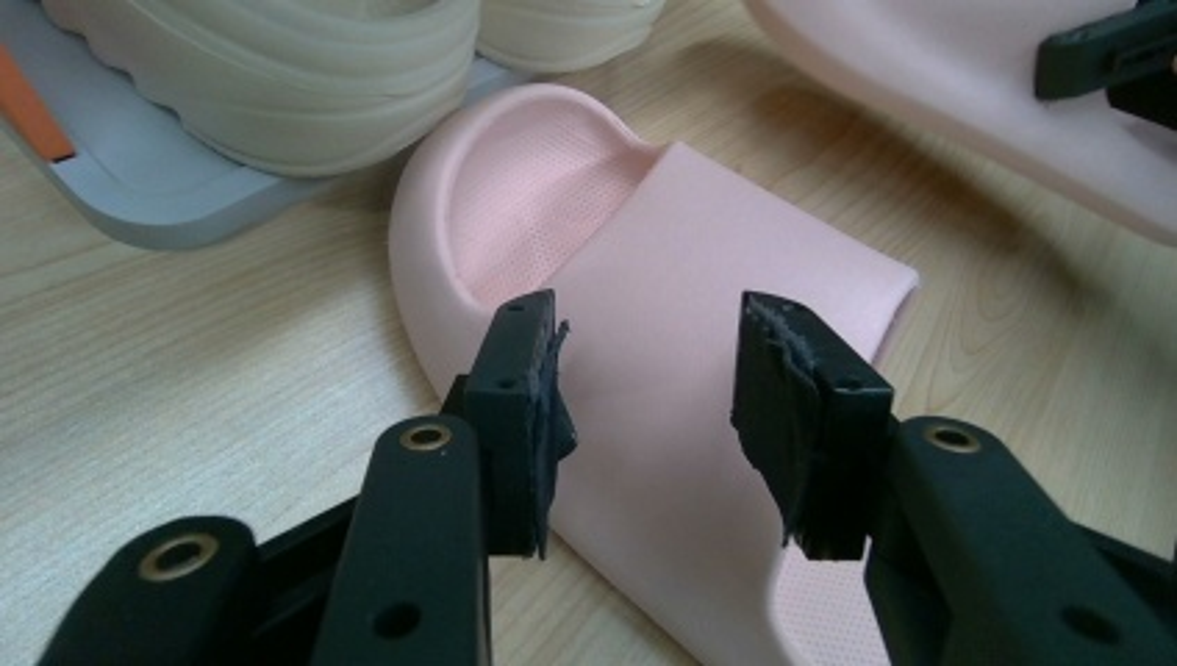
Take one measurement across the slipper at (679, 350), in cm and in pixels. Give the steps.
Real size ≈ 10.6 cm
Endpoints: (573, 544), (767, 192)
Apparent size = √((767 - 573)² + (544 - 192)²) = 402 px
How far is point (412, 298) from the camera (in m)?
0.160
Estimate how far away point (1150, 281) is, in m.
0.369
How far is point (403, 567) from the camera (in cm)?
5.4
